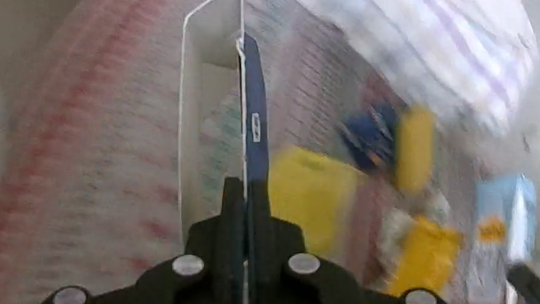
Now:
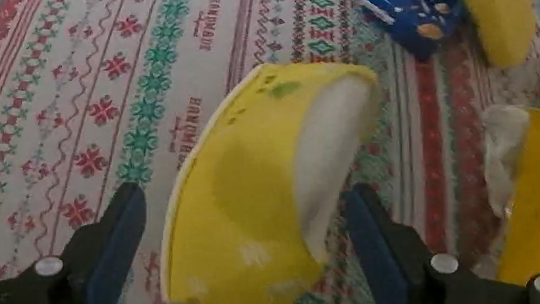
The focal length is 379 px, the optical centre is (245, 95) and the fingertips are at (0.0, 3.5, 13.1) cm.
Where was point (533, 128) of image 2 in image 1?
[416, 226]
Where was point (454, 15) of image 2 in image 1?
[389, 154]
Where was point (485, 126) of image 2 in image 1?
[384, 219]
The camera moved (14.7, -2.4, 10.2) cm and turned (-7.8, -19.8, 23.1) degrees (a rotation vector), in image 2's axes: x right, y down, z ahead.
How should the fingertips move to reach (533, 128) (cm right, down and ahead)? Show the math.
Same point in image 1: (416, 226)
Lens distortion: large, but it mostly cancels out here
Corrected for the turn = (416, 226) rotated by (7.8, 19.8, -23.1) degrees = (642, 74)
Parallax in x = 642 − 533 = 109 px
Pixels from centre = 642 − 245 = 397 px
Depth = (focal length × move right − pixels from centre × move ahead) ÷ parallax = (379 × 14.7 − 397 × 10.2) ÷ 109 = (5571.3 − 4049.4) ÷ 109 = 1521.9 ÷ 109 = 14.0 cm
Right of the camera ≈ 13.6 cm
Down from the camera ≈ 1.6 cm
Offset = (right, down, depth) − fingertips = (13.6, 1.6, 14.0) − (0.0, 3.5, 13.1) = (13.6, -1.9, 0.9) cm
Would closing now pinch that exact spot? no
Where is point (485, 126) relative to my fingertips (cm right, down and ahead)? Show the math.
Same point in image 1: (384, 219)
Lens distortion: large, but it mostly cancels out here
Corrected for the turn = (384, 219) rotated by (7.8, 19.8, -23.1) degrees = (591, 81)
Parallax in x = 591 − 485 = 106 px
Pixels from centre = 591 − 245 = 346 px
Depth = (focal length × move right − pixels from centre × move ahead) ÷ parallax = (379 × 14.7 − 346 × 10.2) ÷ 106 = (5571.3 − 3529.2) ÷ 106 = 2042.1 ÷ 106 = 19.3 cm
Right of the camera ≈ 14.4 cm
Down from the camera ≈ 1.8 cm
Offset = (right, down, depth) − fingertips = (14.4, 1.8, 19.3) − (0.0, 3.5, 13.1) = (14.4, -1.7, 6.2) cm
Would closing now pinch that exact spot? no
